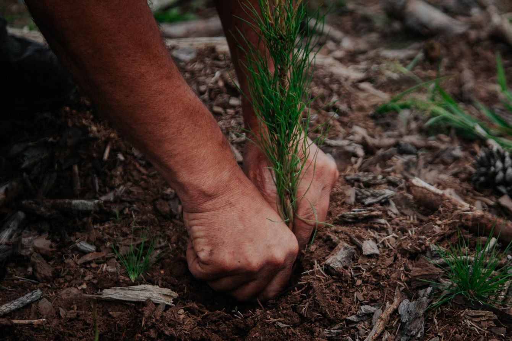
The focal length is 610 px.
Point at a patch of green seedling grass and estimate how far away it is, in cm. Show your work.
Pixel: (138, 255)
Edges: (128, 276), (150, 236)
Size in pixels = √((150 - 128)² + (276 - 236)²) = 46 px
True size ≈ 4.4 cm
Depth = focal length · true size / size in pixels = 610 · 4.4 / 46 = 58.3 cm
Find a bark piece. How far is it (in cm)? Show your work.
Pixel: (138, 294)
Edges: (85, 295), (177, 294)
Size in pixels = √((177 - 85)² + (295 - 294)²) = 92 px
True size ≈ 8.4 cm
Depth = focal length · true size / size in pixels = 610 · 8.4 / 92 = 55.7 cm
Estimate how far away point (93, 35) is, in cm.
45.9
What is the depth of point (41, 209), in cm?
60.8
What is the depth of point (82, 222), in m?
0.615
